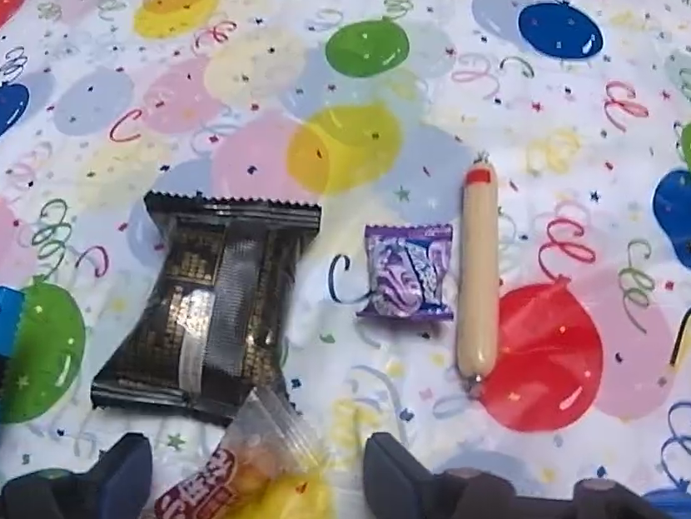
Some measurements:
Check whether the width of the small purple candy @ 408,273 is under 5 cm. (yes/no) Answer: yes
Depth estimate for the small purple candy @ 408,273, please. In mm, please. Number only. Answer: 190
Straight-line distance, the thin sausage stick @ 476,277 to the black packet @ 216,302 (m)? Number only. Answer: 0.080
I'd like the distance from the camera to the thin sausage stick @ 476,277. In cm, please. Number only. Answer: 18.4
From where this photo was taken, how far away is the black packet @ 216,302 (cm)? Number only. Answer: 17.1
